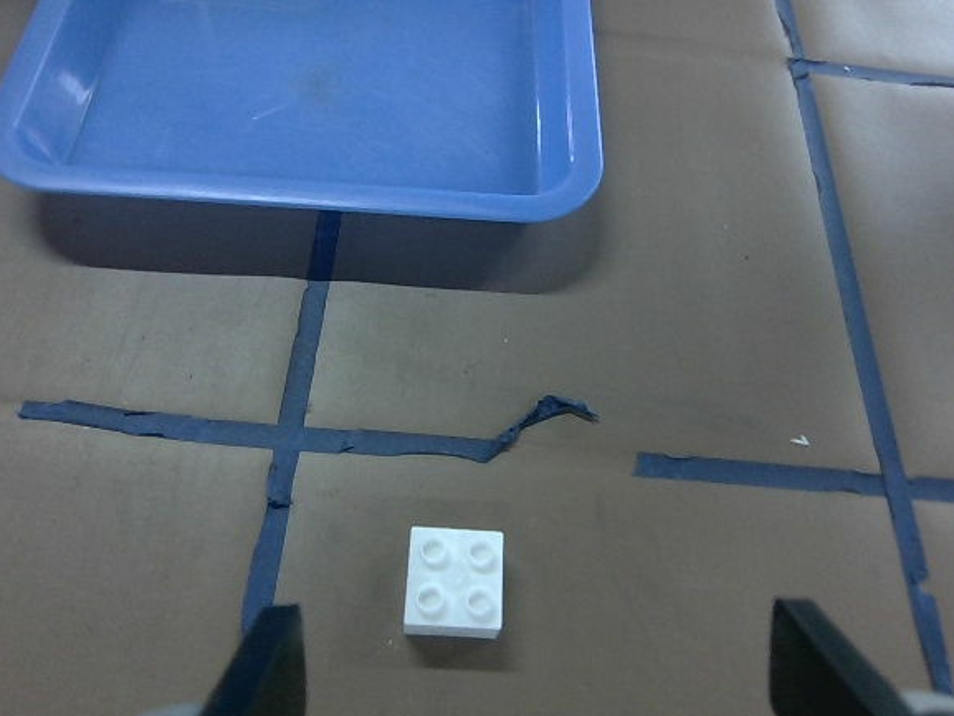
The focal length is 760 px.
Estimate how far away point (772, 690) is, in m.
0.146
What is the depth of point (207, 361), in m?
0.306
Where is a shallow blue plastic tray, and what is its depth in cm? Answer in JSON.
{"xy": [400, 80], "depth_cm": 39.2}
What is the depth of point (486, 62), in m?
0.404
